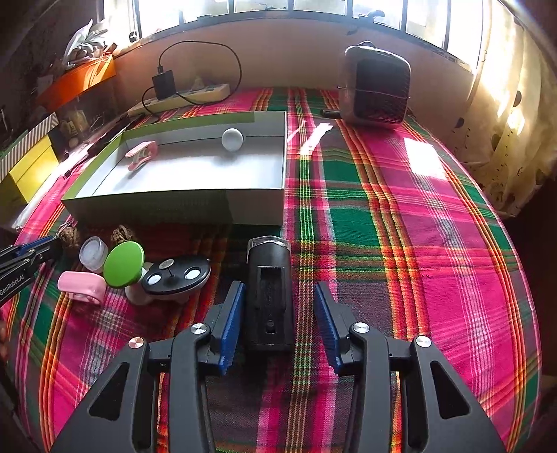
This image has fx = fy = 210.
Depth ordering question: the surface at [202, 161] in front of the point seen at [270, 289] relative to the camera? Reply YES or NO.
NO
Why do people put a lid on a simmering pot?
A lid traps heat and steam, so food cooks faster and less water boils away.
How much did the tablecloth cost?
I can't tell what it cost from a photo.
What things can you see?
Open box, plaid cloth, black upright device, small colourful items, curtain, cables
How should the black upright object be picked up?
Close the gripper gently around its sides and lift it straight up so it doesn't tip over.
